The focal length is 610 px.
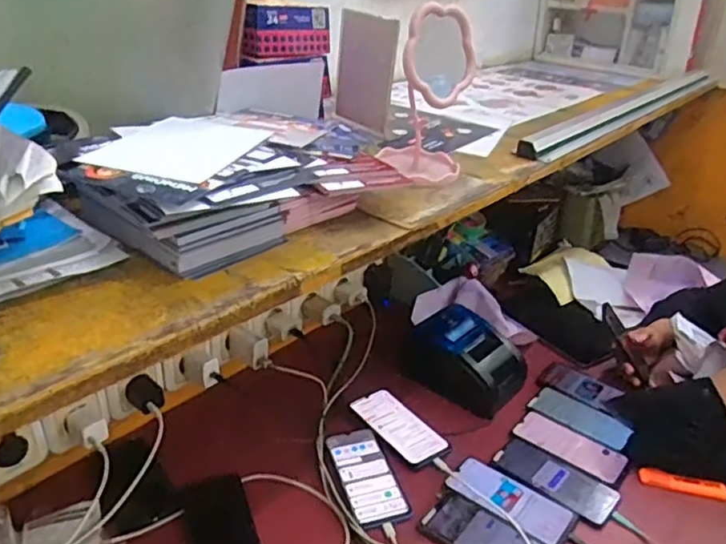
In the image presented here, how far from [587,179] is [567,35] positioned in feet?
1.306

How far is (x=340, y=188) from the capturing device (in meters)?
0.561

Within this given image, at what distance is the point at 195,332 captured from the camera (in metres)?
0.409

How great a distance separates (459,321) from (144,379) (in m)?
0.525

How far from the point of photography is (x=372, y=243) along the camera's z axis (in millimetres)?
546

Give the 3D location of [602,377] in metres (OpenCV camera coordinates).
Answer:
(0.436, 0.193, 1.122)

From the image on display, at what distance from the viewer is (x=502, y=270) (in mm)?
1407

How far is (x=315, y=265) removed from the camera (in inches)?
19.55

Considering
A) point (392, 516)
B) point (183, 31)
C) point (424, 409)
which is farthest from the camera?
point (424, 409)

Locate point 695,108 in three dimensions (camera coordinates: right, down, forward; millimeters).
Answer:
(868, -427, 1598)

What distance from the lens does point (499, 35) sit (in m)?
1.623

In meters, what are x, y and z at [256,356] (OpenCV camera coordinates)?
(-0.158, 0.126, 0.912)

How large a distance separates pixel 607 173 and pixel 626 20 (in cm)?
37.4

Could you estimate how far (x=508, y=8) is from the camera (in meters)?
1.598

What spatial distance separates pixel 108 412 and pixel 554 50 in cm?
145.6

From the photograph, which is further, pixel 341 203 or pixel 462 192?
pixel 462 192

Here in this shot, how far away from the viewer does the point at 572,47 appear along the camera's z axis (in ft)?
5.376

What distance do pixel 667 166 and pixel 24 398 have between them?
1.748 metres

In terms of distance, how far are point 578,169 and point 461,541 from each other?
43.51 inches

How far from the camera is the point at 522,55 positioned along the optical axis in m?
1.665

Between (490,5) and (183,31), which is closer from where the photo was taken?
(183,31)

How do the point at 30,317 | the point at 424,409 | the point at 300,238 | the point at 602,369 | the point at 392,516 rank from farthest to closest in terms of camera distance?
the point at 602,369 → the point at 424,409 → the point at 392,516 → the point at 300,238 → the point at 30,317

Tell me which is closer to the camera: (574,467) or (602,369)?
(574,467)
